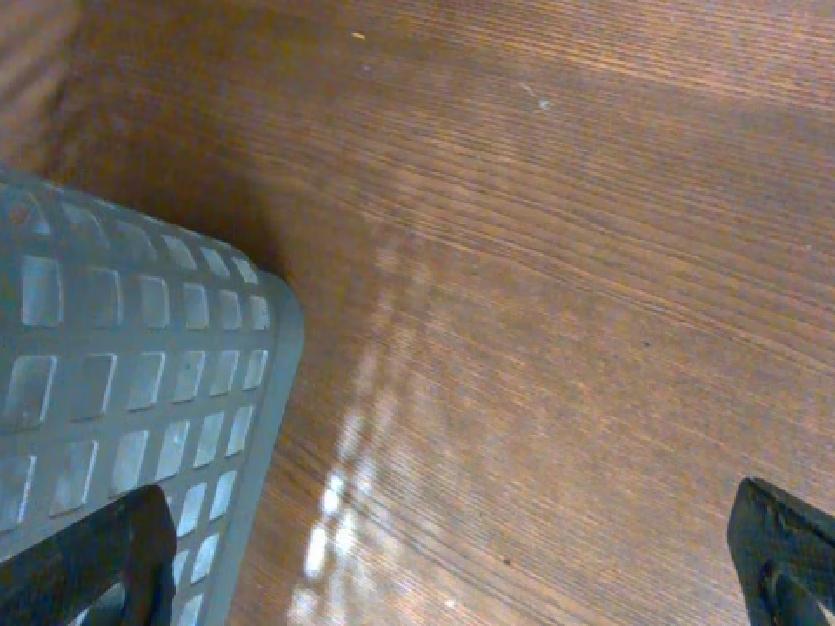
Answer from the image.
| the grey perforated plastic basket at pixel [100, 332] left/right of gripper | left |
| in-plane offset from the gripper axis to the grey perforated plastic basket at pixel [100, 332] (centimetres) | left: 12.6, down: 2.2 |
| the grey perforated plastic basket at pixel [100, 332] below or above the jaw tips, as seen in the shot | above |
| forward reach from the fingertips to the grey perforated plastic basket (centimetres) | 10.5 |
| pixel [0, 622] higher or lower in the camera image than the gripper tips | lower |
